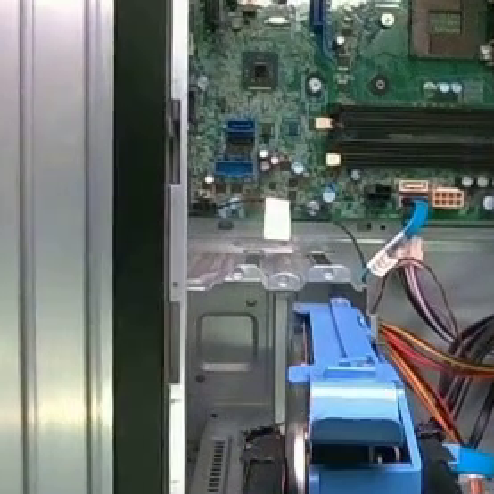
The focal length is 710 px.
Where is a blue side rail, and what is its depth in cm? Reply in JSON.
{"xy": [354, 484], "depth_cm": 12.8}
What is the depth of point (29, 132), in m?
0.428
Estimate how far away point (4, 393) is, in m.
0.431
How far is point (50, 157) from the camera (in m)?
0.429
